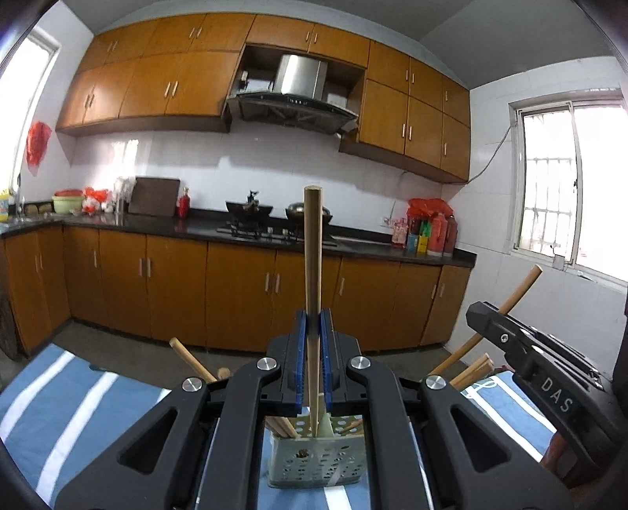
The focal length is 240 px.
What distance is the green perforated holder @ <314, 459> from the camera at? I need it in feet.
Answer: 0.6
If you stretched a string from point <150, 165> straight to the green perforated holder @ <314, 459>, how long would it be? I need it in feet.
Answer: 6.7
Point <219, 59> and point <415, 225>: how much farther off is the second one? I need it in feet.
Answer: 2.7
